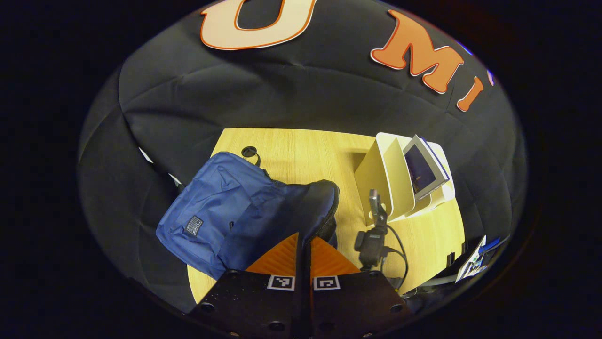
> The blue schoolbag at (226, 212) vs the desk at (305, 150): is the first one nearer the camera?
yes
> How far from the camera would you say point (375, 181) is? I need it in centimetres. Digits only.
38.3
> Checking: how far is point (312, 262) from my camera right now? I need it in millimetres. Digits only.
87
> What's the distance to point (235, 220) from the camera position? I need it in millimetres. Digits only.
290
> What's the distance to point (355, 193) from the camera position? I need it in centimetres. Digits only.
47.4
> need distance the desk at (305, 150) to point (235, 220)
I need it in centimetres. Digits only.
37.9
